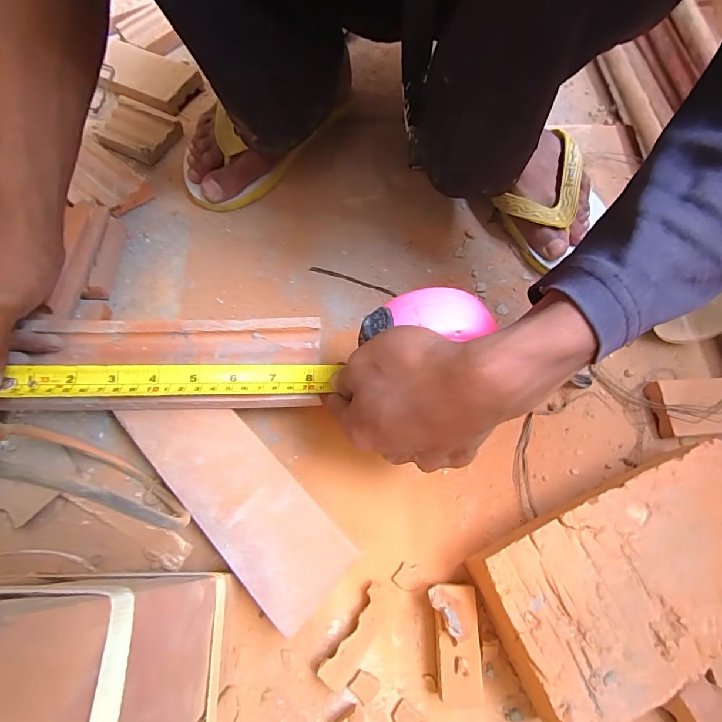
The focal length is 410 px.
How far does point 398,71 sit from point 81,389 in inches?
20.02

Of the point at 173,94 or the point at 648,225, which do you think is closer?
the point at 648,225

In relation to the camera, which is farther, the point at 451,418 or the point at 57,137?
the point at 57,137

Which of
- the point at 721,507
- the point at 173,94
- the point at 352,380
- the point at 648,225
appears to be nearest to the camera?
the point at 648,225

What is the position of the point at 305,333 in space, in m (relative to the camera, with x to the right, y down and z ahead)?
(-0.040, -0.020, 0.295)

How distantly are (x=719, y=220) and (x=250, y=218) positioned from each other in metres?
0.37

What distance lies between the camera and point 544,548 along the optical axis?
0.799 feet

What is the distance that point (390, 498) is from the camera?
30.3 centimetres

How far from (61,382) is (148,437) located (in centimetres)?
6.3

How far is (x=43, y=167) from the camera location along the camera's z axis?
0.27m

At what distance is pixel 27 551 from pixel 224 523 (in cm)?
14.9

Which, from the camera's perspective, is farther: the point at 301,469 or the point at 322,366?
the point at 301,469

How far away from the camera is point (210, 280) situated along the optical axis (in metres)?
0.38

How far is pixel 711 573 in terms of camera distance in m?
0.24

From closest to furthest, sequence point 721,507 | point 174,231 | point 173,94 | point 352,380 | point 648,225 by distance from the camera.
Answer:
point 648,225, point 352,380, point 721,507, point 174,231, point 173,94

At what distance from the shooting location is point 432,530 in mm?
295

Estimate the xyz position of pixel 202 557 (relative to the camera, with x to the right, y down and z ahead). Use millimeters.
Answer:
(-108, 135, 286)

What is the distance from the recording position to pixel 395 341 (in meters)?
0.20

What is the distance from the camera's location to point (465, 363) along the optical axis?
0.17m

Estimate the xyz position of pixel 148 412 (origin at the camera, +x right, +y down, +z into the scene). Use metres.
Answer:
(-0.147, 0.036, 0.288)

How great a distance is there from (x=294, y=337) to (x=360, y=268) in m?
0.13

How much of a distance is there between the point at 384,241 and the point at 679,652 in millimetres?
367

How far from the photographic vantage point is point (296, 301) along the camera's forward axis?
0.37 meters
